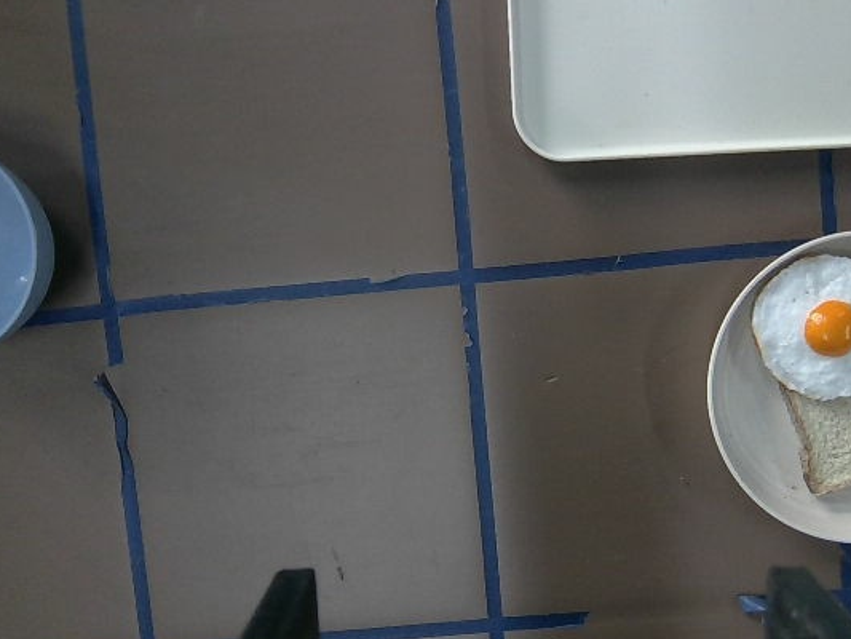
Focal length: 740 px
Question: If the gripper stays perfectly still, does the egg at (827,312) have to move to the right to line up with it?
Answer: no

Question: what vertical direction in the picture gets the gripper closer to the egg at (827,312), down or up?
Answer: up

